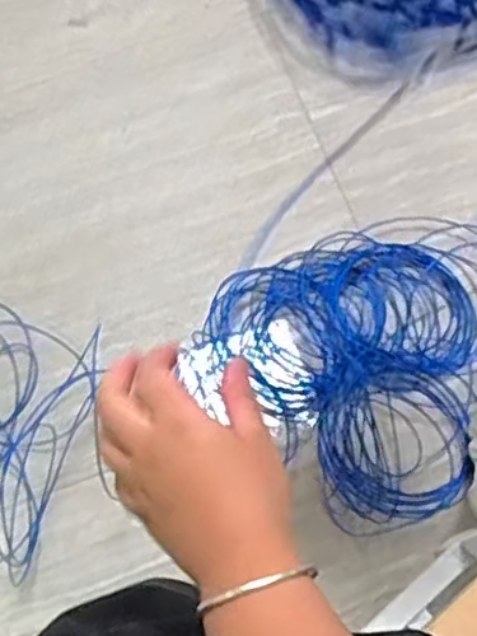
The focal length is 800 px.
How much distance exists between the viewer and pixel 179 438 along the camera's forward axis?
392mm

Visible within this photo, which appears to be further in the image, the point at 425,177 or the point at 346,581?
the point at 425,177

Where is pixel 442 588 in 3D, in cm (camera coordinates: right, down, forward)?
(21.3, 28.1, 79.8)

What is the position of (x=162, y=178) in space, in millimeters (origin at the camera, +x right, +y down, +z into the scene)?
(-101, -180, 1106)

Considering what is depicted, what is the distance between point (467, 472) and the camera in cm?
93.0

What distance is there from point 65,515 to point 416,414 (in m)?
0.444

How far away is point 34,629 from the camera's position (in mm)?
869

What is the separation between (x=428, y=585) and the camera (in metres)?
0.801

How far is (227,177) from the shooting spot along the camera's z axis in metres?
1.102

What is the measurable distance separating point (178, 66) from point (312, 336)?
42.7 centimetres

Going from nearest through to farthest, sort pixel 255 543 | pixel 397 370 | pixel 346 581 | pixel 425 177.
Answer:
pixel 255 543, pixel 346 581, pixel 397 370, pixel 425 177

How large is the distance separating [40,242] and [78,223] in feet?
0.182

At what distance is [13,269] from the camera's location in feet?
3.453

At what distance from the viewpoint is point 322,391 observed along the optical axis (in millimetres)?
977

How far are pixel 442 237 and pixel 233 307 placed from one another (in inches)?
11.05

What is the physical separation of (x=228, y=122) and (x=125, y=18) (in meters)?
0.212

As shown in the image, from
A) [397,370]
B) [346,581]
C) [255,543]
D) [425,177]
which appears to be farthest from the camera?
[425,177]

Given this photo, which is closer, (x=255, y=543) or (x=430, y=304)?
(x=255, y=543)

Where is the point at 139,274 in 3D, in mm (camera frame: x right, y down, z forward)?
(-127, -53, 1049)

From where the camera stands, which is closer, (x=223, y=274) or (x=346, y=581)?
(x=346, y=581)

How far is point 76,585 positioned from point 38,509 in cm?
10.2

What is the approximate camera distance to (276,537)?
0.361 m

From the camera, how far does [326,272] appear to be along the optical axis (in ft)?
3.403
